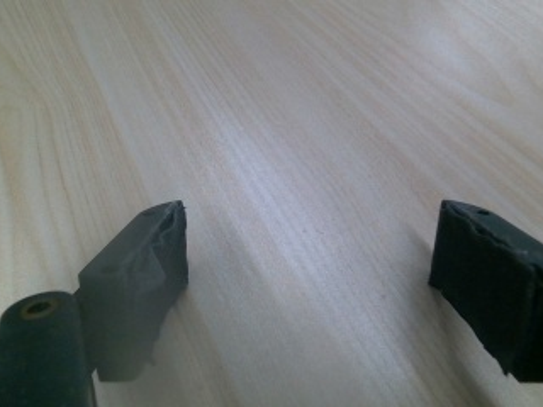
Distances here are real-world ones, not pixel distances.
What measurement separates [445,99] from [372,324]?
0.300 ft

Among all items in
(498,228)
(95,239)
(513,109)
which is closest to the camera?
(498,228)

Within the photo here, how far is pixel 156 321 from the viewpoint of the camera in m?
0.08

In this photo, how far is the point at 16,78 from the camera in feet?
0.49

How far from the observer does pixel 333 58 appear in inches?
5.98

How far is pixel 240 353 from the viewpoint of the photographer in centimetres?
9.6

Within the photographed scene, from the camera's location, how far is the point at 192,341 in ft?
0.32

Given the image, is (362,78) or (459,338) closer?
(459,338)

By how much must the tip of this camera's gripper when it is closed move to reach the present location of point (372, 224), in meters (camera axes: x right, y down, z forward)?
(0.021, 0.000, 0.002)

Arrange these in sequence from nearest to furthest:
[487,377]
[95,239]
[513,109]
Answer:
[487,377], [95,239], [513,109]

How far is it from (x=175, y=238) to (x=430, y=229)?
0.249 ft

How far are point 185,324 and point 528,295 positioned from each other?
0.260 ft

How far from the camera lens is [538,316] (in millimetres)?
59

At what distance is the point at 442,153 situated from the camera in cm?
12.6

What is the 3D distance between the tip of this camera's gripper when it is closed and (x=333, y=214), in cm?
1.0

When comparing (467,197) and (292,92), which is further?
(292,92)

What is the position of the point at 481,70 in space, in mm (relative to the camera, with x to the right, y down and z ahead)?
(85, -54, 146)

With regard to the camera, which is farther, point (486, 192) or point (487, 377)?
point (486, 192)

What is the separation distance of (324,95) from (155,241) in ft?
0.31

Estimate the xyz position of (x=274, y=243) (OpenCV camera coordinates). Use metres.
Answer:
(0.001, 0.012, 0.111)

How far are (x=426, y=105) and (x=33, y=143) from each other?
5.71 inches

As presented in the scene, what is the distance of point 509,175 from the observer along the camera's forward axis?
121 millimetres

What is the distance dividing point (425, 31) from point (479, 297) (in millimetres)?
130

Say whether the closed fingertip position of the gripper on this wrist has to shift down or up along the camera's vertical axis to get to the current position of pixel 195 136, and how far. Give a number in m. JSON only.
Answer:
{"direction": "up", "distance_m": 0.030}

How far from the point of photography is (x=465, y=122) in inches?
5.23

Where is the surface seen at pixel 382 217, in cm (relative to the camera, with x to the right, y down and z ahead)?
(3.5, 0.4, 11.5)

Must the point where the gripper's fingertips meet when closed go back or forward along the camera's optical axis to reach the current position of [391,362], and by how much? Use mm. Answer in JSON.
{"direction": "back", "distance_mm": 18}
